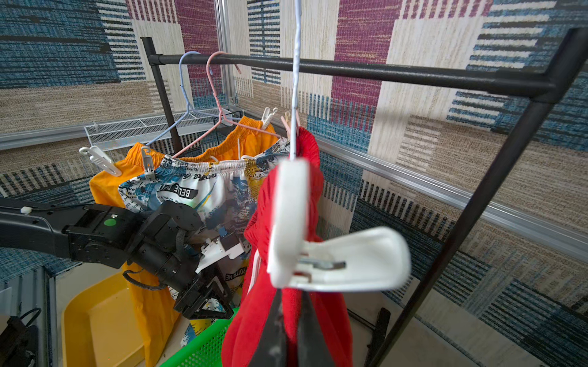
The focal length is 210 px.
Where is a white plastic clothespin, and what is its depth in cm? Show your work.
Position in the image: (148, 159)
Edge pixels: (145, 146), (150, 179)
Size in the image = √((150 - 145)² + (179 - 146)²) = 33 px
Actual size ≈ 5.9 cm
Distance from the camera = focal length · actual size / size in the image = 210 · 5.9 / 33 = 37.5 cm
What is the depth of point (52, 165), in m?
0.604
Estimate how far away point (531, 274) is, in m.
0.394
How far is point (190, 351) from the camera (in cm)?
42.5
